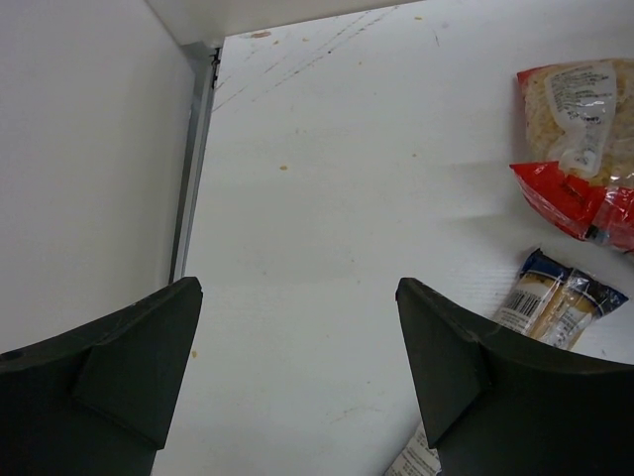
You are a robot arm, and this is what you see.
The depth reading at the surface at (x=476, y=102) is 17 inches.
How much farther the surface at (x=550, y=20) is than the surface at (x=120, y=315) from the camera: 13 inches.
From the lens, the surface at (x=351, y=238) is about 16 inches away.
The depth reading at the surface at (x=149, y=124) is 20 inches.
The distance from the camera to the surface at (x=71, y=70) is 15 inches.
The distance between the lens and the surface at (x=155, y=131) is 20 inches.
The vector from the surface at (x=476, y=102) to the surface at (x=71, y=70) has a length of 17 inches.
